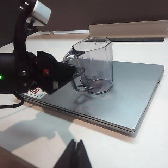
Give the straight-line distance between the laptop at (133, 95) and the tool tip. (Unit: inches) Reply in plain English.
Right now, the laptop at (133, 95) is 9.8 inches from the gripper tips.
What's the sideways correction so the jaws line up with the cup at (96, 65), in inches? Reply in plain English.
In the left-right direction, the cup at (96, 65) is displaced from the claw by 0.5 inches to the right.
